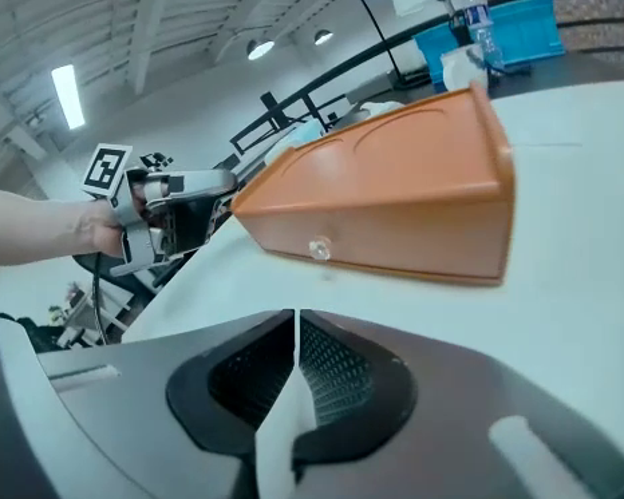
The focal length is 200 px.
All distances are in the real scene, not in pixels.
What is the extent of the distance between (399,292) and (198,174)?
0.227 meters

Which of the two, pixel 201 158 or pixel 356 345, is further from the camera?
pixel 201 158

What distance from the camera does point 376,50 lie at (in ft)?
3.125

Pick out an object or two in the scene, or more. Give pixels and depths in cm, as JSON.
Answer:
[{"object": "box", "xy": [387, 202], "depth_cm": 9.9}, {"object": "small clasp knob", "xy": [320, 252], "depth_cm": 16.2}]

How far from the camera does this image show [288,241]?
0.197 m

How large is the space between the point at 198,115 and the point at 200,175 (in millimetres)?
4287

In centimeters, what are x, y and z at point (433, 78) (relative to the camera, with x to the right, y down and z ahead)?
(37.2, -48.1, 41.8)

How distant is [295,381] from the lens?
0.427 feet

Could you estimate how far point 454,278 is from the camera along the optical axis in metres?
0.117

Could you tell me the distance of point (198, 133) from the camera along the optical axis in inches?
122.08

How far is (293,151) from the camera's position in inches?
10.18

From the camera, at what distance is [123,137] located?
232.8 centimetres

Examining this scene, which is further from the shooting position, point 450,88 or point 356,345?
point 450,88

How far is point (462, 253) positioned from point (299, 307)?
0.128 meters

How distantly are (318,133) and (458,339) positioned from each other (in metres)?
0.395

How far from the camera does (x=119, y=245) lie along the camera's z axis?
179 millimetres

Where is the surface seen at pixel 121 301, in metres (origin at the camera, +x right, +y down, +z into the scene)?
(-3.188, 1.033, 2.627)

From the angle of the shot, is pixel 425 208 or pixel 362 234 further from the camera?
pixel 362 234
